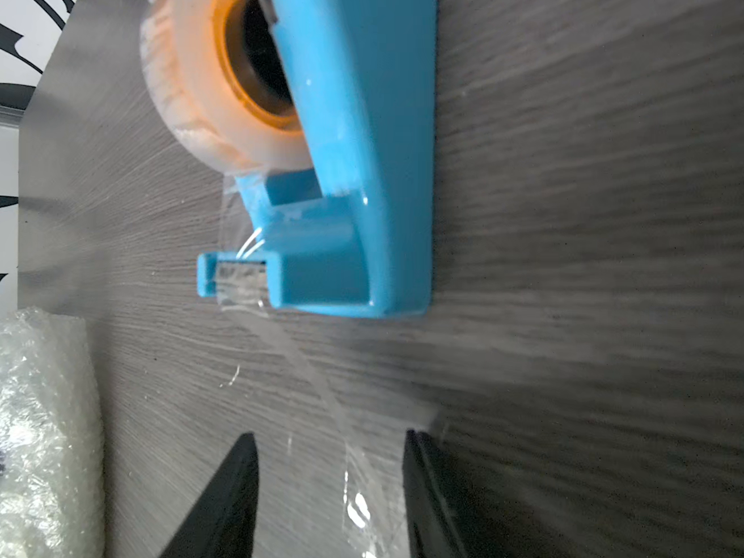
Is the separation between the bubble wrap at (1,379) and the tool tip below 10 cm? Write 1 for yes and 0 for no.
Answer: 0
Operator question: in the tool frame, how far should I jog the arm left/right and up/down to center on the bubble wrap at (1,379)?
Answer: 22.2 cm to the left; 10.3 cm down
